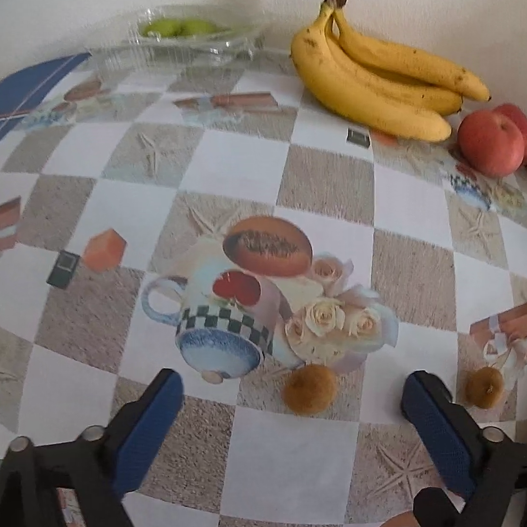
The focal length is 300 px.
What's the distance from my viewpoint to the small brown fruit, in centimeters? Just the number.
13.1

Jaw opening for the small brown fruit, in centimeters? Just the number.
2.7

